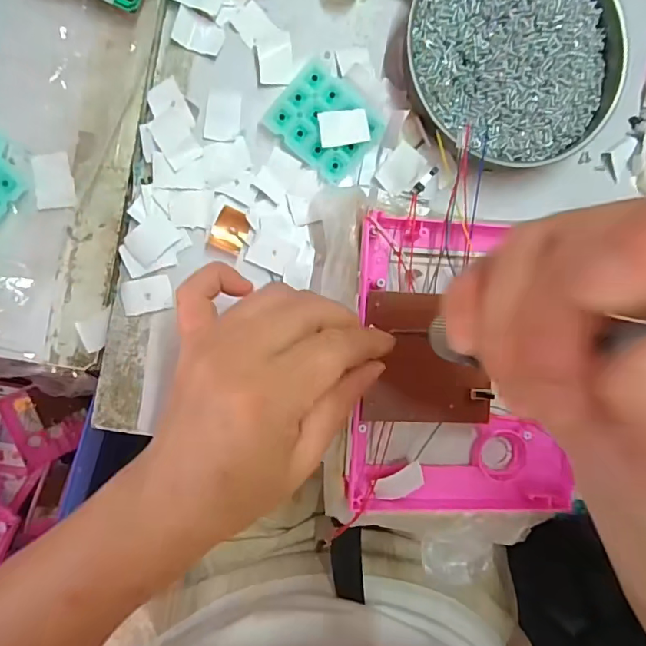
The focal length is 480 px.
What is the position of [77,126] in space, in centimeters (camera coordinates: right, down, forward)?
(-13.7, -11.0, 26.2)

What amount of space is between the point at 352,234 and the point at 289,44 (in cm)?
12.4

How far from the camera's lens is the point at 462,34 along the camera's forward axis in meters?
0.289

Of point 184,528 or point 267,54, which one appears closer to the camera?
point 184,528

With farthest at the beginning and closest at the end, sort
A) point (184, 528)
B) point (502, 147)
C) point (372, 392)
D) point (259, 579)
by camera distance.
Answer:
1. point (259, 579)
2. point (502, 147)
3. point (372, 392)
4. point (184, 528)

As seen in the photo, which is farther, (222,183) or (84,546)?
(222,183)

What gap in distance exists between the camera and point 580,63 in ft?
0.947

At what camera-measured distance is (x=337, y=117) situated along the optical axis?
28.2cm

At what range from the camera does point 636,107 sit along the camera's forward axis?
1.068 feet

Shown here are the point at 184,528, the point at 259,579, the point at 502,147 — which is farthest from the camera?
the point at 259,579

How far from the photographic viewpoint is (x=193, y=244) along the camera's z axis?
284 millimetres

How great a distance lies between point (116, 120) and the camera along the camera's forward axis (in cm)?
26.4

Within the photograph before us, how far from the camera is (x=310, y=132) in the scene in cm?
28.5

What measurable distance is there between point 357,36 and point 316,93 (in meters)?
0.048

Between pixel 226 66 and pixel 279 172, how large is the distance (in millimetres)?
68

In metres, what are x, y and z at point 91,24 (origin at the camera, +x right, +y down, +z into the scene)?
(-0.128, -0.165, 0.259)

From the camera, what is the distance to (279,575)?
350 millimetres

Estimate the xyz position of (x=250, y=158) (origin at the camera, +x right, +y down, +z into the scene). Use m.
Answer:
(-0.044, -0.099, 0.286)

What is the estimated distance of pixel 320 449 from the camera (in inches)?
8.47

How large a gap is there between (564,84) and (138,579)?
1.131 feet

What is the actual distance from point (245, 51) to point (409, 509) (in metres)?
0.285

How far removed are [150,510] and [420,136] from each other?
25.3cm
